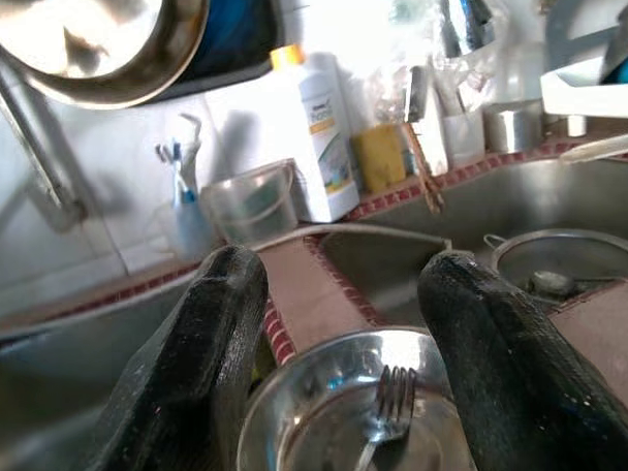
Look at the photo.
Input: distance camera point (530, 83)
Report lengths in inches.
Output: 24.7 inches
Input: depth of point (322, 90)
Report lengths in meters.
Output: 0.528 meters
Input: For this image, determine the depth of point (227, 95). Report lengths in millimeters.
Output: 581 millimeters
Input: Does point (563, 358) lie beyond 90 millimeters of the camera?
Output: No
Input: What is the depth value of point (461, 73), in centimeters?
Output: 55.7 centimeters
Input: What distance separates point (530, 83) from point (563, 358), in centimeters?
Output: 68.3 centimeters
